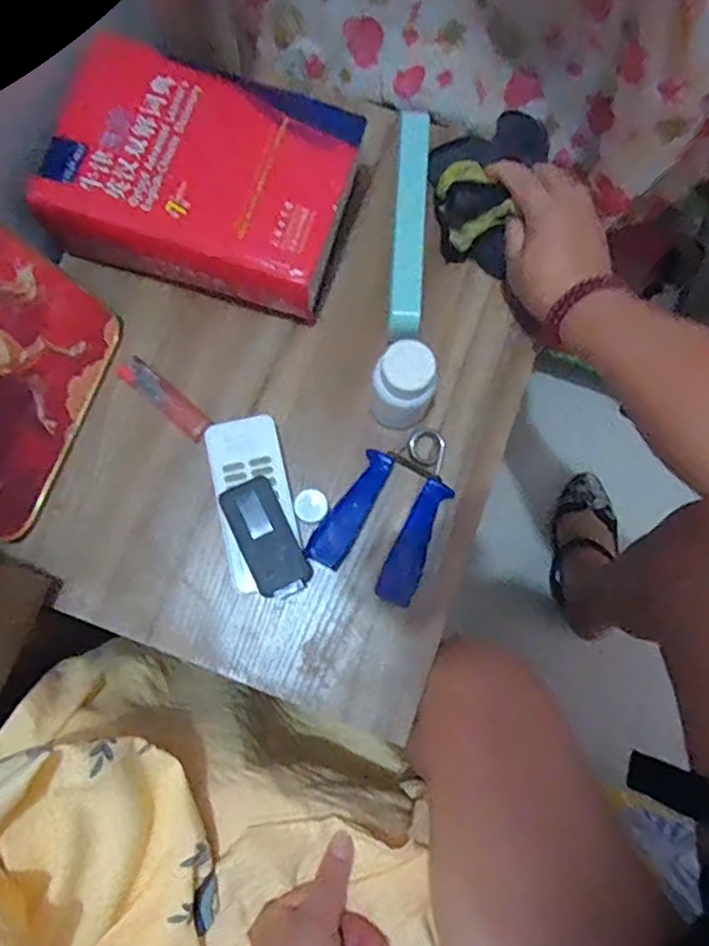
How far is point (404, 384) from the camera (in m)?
0.427
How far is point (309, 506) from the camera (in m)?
0.469
